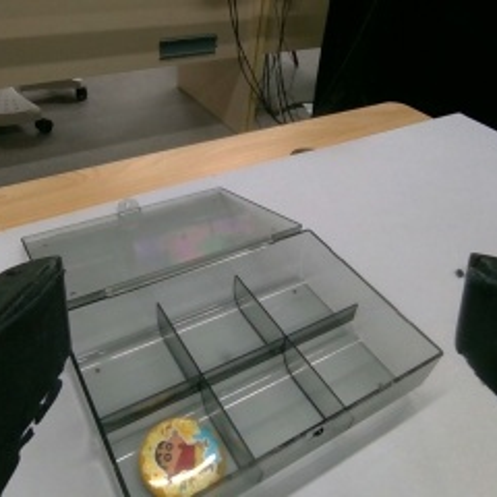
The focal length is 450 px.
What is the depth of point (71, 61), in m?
1.365
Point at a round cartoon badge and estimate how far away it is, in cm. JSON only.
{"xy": [181, 452], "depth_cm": 23.4}
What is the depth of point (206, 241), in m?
0.372
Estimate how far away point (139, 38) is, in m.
1.419
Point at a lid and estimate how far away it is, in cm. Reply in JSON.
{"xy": [127, 249], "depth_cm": 35.7}
